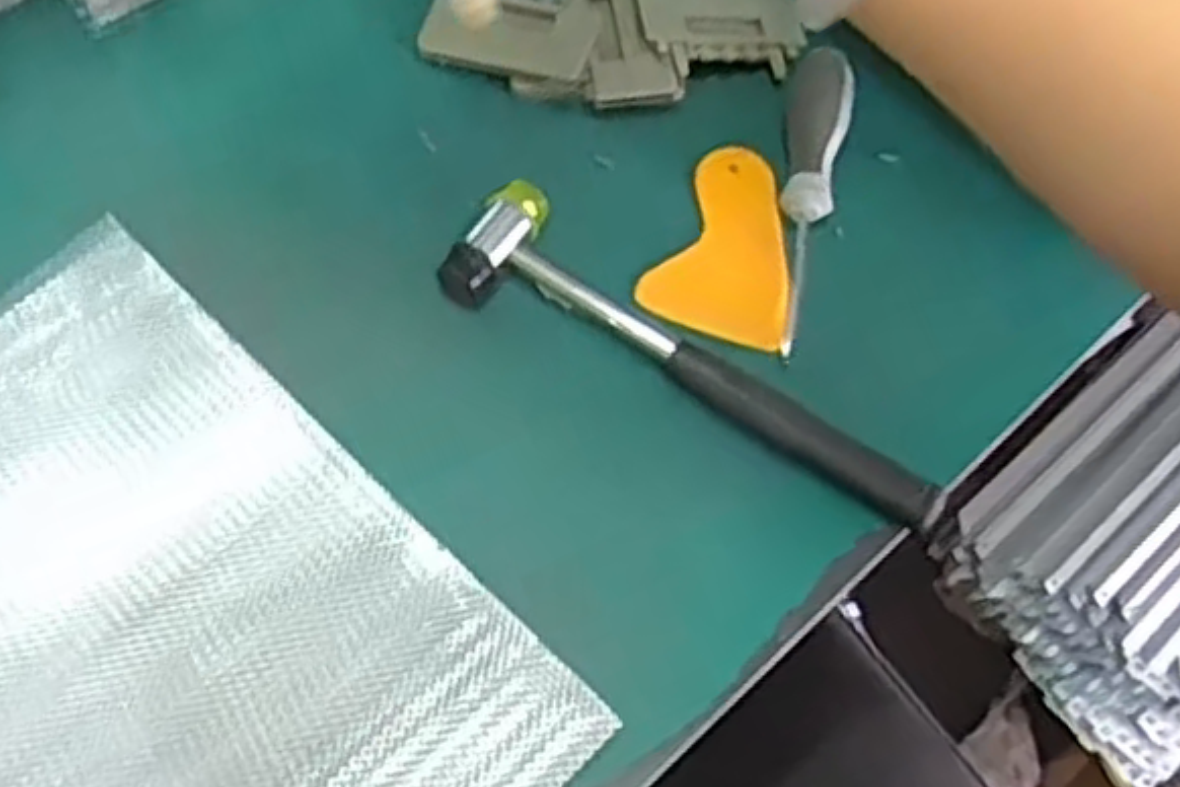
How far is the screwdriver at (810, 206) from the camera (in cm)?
59.3
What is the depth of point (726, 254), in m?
0.591
